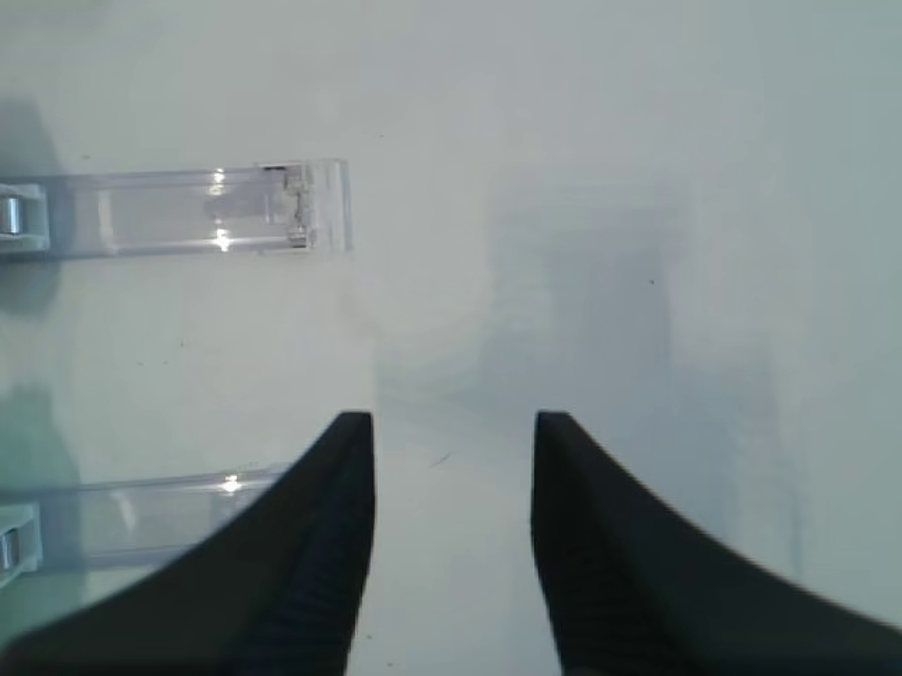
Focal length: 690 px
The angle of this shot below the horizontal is 85 degrees.
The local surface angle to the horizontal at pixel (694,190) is 0 degrees.
